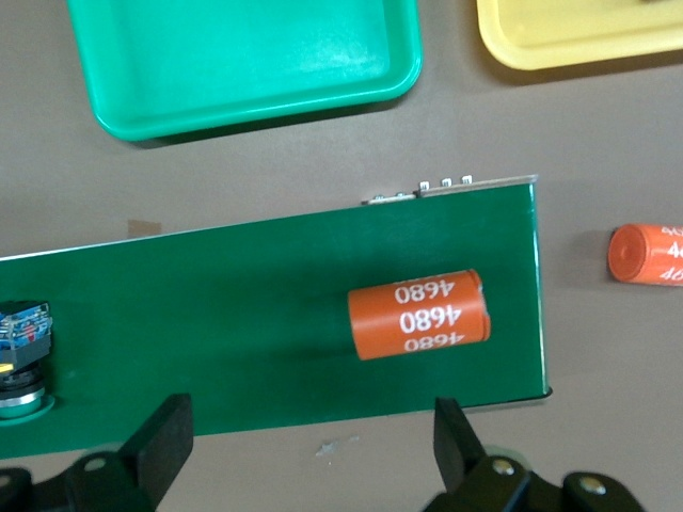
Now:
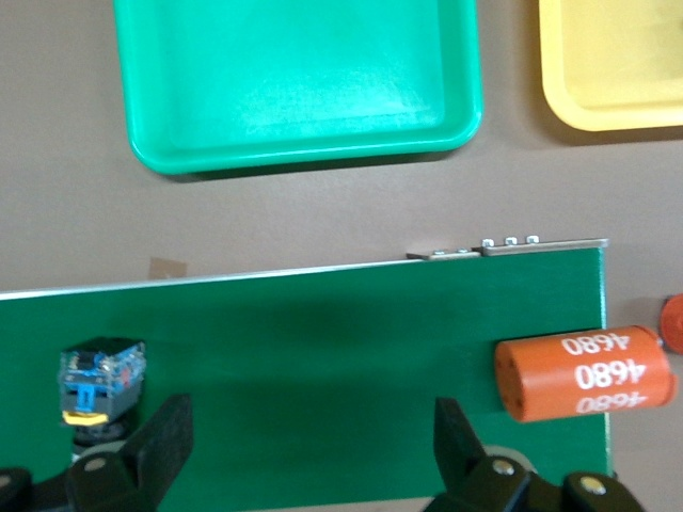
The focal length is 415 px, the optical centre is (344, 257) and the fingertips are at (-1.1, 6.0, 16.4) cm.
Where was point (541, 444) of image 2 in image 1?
[479, 370]
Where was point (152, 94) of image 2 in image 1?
[109, 65]
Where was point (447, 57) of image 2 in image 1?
[388, 5]
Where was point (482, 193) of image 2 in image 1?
[430, 139]
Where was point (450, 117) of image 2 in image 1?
[394, 66]
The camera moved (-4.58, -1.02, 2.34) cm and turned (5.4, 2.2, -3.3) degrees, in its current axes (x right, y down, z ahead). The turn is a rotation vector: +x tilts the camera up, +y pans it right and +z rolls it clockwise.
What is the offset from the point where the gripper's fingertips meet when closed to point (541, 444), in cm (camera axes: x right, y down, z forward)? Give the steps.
Match in image 1: (479, 370)
Lens distortion: small
With the camera's turn undone = (479, 370) rotated by (-5.4, -2.2, 3.3) degrees = (458, 419)
Shift in x = 458 - 541 = -83 px
Pixels from centre = 458 - 344 = 114 px
Depth = (focal length × move right - pixels from centre × move ahead) / shift = (415 × (-4.58) - 114 × 2.34) / (-83) = (-1900.7 - 266.76) / (-83) = -2167.46 / (-83) = 26.1 cm
Right of the camera ≈ 12.6 cm
Down from the camera ≈ 11.9 cm
From the fingertips = (right, down, depth) - fingertips = (12.6, 11.9, 26.1) - (-1.1, 6.0, 16.4) = (13.7, 5.9, 9.7) cm
Between the fingers? no
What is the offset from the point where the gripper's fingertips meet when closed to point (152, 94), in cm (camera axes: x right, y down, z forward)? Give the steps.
Match in image 1: (109, 65)
Lens distortion: small
With the camera's turn undone = (109, 65) rotated by (-5.4, -2.2, 3.3) degrees = (108, 94)
Shift in x = 108 - 152 = -44 px
Pixels from centre = 108 - 344 = -236 px
Depth = (focal length × move right - pixels from centre × move ahead) / shift = (415 × (-4.58) - (-236) × 2.34) / (-44) = (-1900.7 - (-552.24)) / (-44) = -1348.46 / (-44) = 30.6 cm
Right of the camera ≈ -14.4 cm
Down from the camera ≈ -12.3 cm
From the fingertips = (right, down, depth) - fingertips = (-14.4, -12.3, 30.6) - (-1.1, 6.0, 16.4) = (-13.3, -18.3, 14.2) cm
Between the fingers? no
